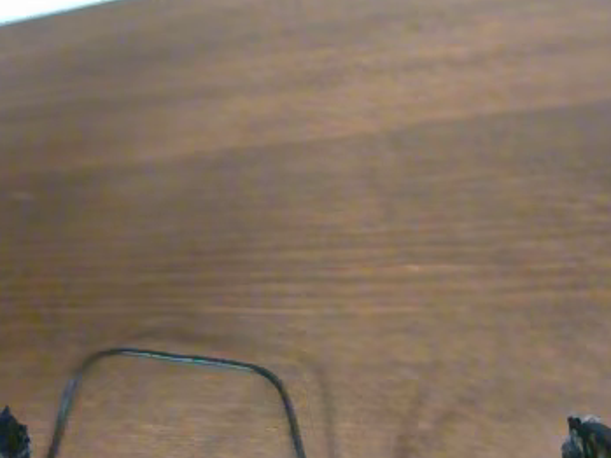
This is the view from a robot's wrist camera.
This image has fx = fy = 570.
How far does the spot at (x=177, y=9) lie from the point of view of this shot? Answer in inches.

roughly 16.0 inches

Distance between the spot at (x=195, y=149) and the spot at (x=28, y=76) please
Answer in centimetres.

roughly 17.0 centimetres

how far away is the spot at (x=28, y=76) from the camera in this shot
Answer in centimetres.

roughly 42.3 centimetres

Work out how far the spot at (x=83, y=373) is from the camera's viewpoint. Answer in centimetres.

roughly 30.5 centimetres

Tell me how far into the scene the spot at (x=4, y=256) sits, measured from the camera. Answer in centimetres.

roughly 35.6 centimetres

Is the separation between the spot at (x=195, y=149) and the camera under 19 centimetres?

no

